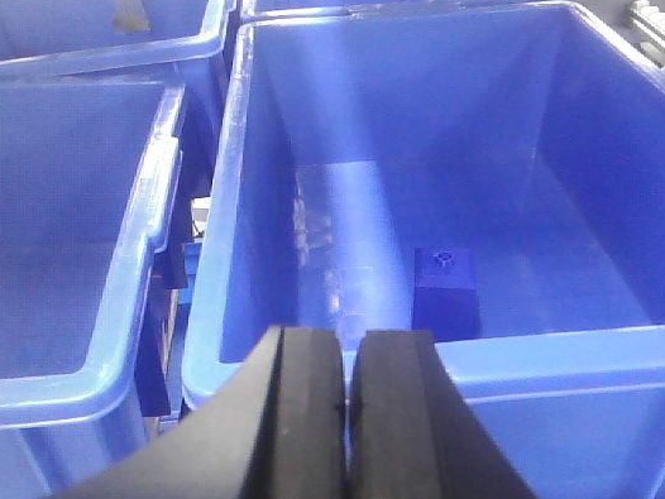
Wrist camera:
[request] How long would a straight line from the surface at (300, 313) to the surface at (213, 36) be (m)?
[reply] 0.255 meters
[request] between the surface at (300, 313) and the surface at (434, 368) which is further from camera
[reply] the surface at (300, 313)
[request] Is the distance from the camera to the surface at (286, 205) greater than the distance to the surface at (467, 315)? Answer yes or no.
[reply] yes
[request] Taking 0.8 meters as the threshold, is the surface at (213, 36) beyond it from the camera? Answer yes or no.
[reply] no
[request] What's the camera's distance to the surface at (37, 13) (m)?
[reply] 0.808 meters
[request] Between the surface at (286, 205) and the surface at (37, 13), what's the distance (m)?
[reply] 0.451 meters
[request] What's the distance from my viewpoint to the surface at (264, 99) (m)?
[reply] 0.590 meters
